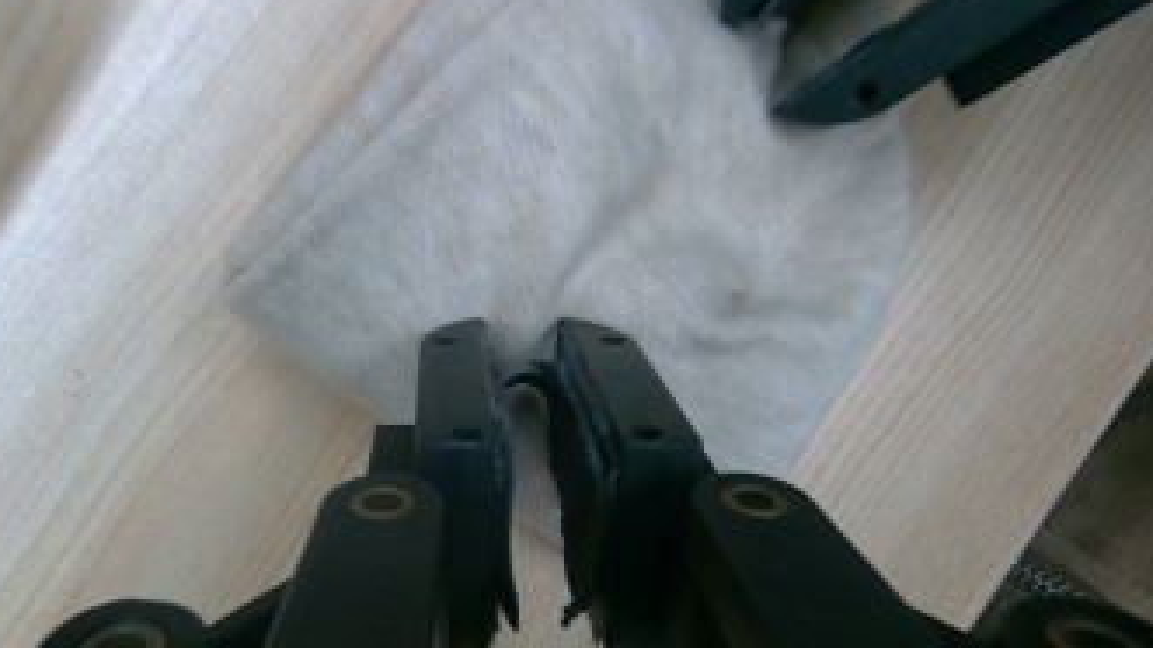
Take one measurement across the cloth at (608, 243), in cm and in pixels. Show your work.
Real span ~ 8.1 cm
Edges: (373, 77), (831, 401)
Span in the image = sqrt((831 - 373)**2 + (401 - 77)**2) = 561 px
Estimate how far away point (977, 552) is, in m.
0.136
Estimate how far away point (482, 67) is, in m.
0.097
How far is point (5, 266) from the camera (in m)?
0.118
